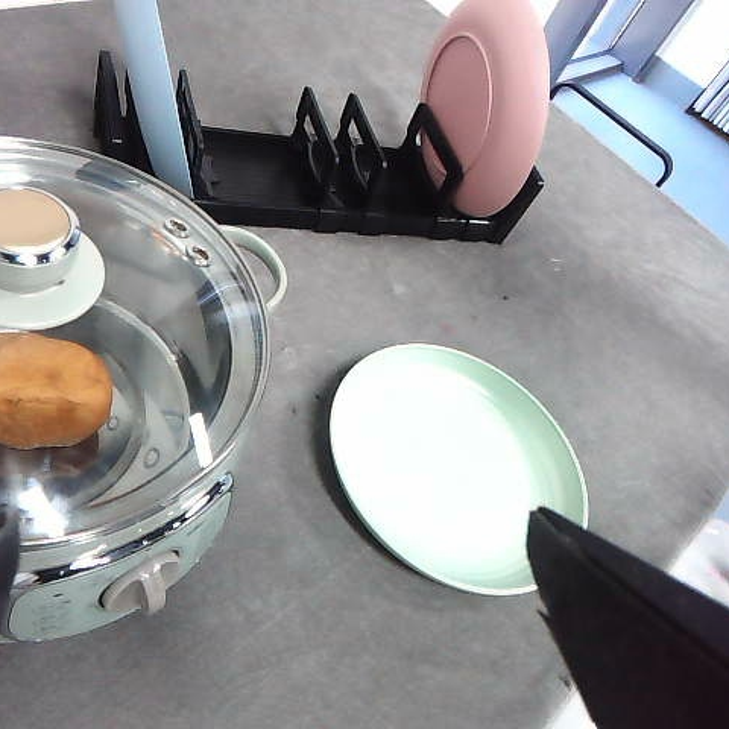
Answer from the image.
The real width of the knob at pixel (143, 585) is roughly 4 centimeters.
